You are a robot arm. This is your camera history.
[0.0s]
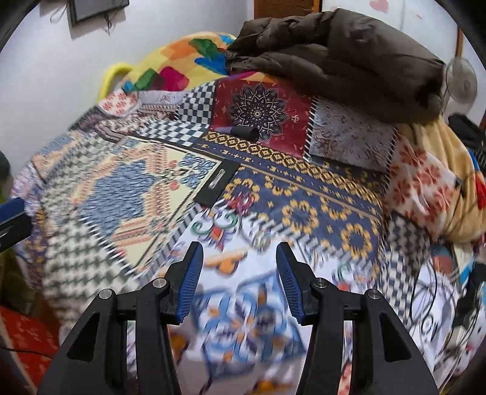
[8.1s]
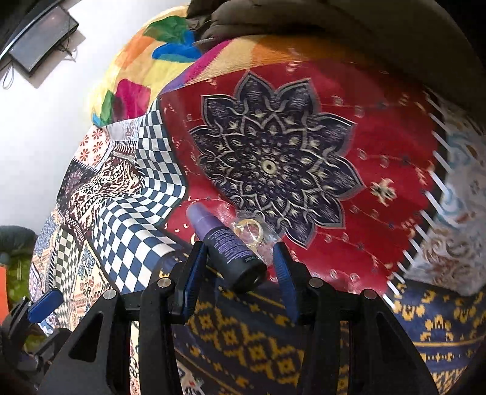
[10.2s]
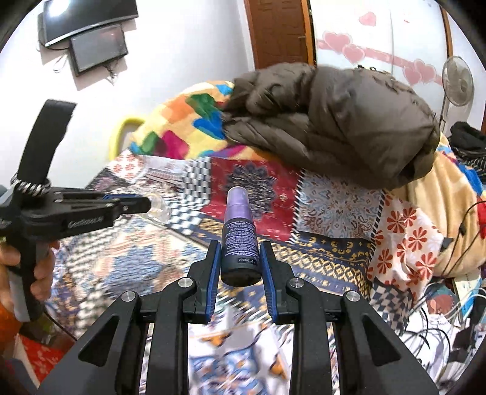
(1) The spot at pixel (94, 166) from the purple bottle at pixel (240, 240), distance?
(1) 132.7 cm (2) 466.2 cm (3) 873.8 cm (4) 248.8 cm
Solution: (1)
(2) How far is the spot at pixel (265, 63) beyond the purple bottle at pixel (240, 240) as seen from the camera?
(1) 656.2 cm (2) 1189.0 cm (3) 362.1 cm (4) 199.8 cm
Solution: (4)
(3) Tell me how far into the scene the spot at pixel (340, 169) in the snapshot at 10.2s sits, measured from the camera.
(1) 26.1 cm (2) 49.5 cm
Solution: (1)
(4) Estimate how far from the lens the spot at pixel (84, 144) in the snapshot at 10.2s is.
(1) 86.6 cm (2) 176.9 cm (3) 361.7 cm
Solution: (1)
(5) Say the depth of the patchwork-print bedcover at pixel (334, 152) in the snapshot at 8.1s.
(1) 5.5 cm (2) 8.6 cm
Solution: (2)
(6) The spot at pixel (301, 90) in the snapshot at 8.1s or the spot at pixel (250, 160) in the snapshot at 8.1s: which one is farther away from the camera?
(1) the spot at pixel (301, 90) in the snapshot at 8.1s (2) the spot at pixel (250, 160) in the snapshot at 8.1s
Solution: (2)
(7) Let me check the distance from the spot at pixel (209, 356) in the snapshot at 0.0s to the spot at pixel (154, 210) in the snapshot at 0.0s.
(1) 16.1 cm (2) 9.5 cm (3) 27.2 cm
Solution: (1)
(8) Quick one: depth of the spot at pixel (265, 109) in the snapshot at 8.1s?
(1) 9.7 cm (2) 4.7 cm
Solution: (1)
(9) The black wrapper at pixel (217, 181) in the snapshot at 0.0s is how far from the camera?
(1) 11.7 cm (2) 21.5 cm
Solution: (2)
